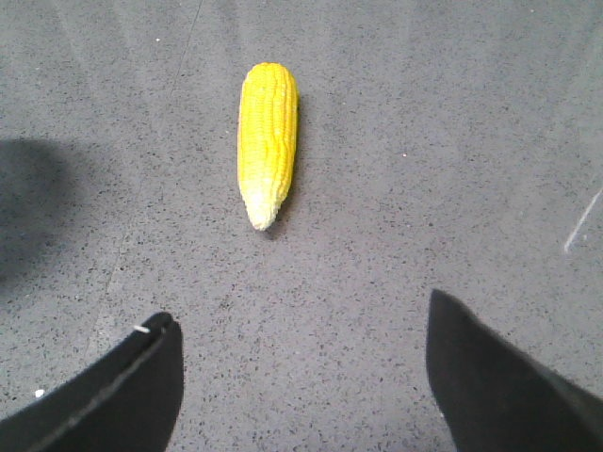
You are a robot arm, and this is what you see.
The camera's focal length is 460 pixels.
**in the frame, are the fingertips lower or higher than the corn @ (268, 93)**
lower

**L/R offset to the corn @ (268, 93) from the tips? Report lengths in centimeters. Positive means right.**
-3.1

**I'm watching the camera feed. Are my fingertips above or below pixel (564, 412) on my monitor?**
above

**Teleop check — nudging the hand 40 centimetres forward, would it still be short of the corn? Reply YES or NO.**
NO

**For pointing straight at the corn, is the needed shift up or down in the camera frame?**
up

